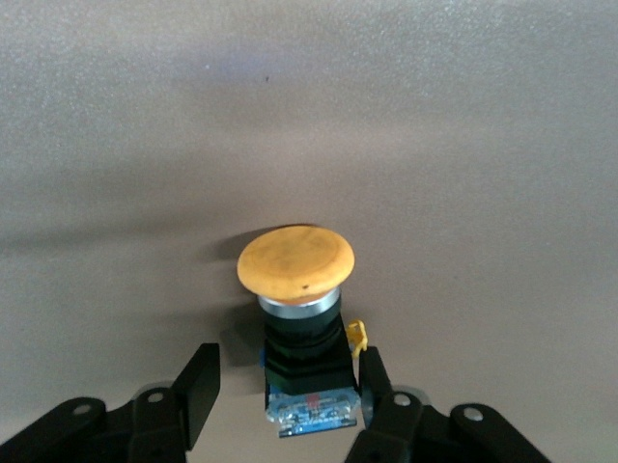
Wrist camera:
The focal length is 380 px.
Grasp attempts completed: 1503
Range to pixel (x=235, y=240)? [cm] Digits only.

13.8

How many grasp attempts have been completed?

A total of 1503 grasp attempts have been completed.

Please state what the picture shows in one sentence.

The picture shows a yellow-orange push button with a black body between two black gripper fingers on a plain grey surface.

How much distance separates the camera from pixel (x=510, y=117)? [cm] Digits only.

12.9

Depth estimate for pixel (x=118, y=369), please. [cm] Digits only.

15.8

Taking 20 cm as the threshold, is the button seen at (x=299, y=318) beyond it from the camera?

No

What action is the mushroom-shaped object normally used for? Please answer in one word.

Pressing

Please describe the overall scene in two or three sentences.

A push button with a rounded yellow-orange cap, a silver collar and a black body lies on a plain grey surface. Its lower end has a translucent blue section, and a small yellow piece protrudes from its side. Two black gripper fingers extend into view from the bottom of the image, one on either side of the button.

